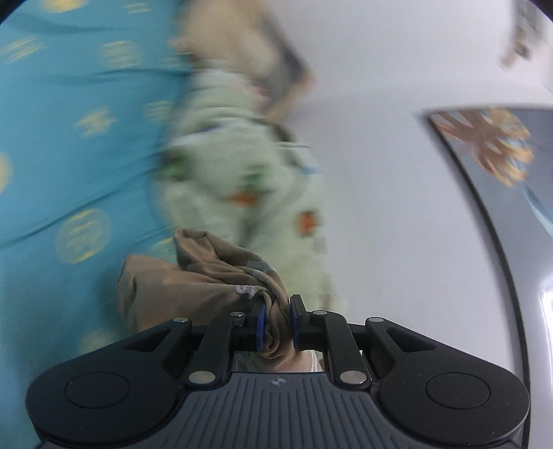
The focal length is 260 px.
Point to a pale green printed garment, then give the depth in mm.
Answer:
(242, 180), 460 mm

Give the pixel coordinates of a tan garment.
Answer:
[194, 276]

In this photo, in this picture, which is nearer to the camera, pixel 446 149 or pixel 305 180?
pixel 305 180

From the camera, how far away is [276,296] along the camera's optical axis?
0.141m

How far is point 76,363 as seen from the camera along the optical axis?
0.171 feet

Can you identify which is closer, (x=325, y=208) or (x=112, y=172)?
(x=112, y=172)

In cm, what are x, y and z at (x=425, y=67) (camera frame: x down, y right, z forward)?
(-89.2, 75.6, 93.6)

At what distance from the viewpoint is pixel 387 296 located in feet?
2.135

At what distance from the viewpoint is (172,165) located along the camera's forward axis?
44.0 centimetres

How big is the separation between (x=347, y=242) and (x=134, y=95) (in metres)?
0.688

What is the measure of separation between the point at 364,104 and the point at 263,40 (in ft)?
1.819

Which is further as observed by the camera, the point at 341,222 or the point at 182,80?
the point at 341,222

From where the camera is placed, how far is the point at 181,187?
457mm

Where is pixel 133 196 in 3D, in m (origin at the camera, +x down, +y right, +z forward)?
(-0.078, -0.253, 0.395)

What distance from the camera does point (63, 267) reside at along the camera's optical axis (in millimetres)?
241

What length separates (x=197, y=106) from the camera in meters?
0.483

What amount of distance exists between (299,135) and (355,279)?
0.696 meters

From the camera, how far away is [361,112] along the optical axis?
1016 millimetres

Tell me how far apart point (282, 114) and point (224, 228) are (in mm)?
779
